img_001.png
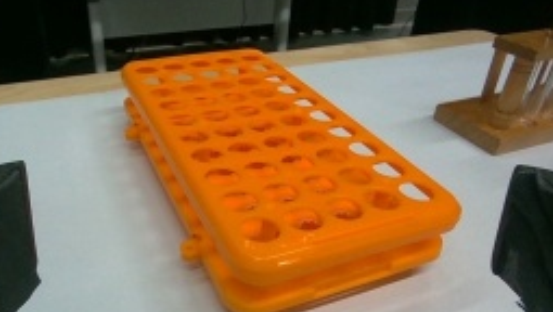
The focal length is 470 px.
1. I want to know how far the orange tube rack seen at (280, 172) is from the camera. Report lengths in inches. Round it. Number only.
10
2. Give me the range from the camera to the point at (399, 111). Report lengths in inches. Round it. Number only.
18
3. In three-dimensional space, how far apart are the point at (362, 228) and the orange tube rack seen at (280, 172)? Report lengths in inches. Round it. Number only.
2
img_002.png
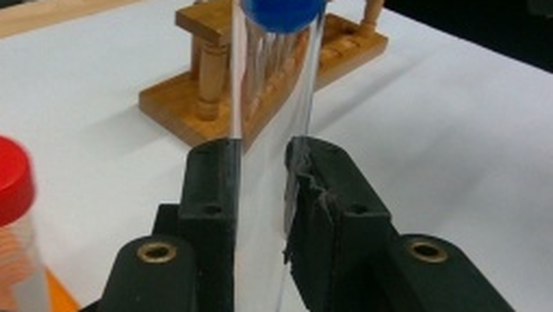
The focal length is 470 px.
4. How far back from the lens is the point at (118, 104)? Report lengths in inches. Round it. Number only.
13
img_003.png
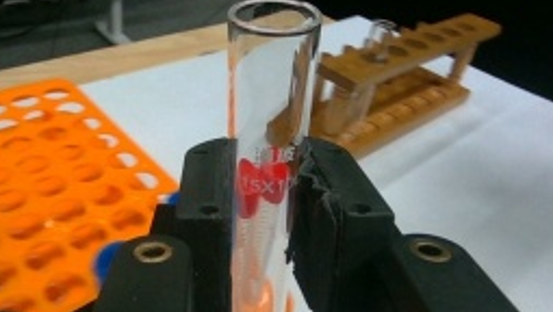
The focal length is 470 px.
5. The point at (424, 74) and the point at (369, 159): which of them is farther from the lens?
point at (424, 74)
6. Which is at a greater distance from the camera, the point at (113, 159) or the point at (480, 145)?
point at (480, 145)
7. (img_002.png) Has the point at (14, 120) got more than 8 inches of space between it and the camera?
Yep.
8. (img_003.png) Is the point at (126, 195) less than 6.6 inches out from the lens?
Nope.
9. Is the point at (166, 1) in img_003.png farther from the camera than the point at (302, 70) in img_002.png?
Yep.
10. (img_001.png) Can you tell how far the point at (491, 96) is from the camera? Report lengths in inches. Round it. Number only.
17
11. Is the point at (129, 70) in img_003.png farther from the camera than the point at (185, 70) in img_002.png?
Yep.
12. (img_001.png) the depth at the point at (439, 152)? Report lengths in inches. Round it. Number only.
15
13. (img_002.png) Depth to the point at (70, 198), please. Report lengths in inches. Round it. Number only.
10
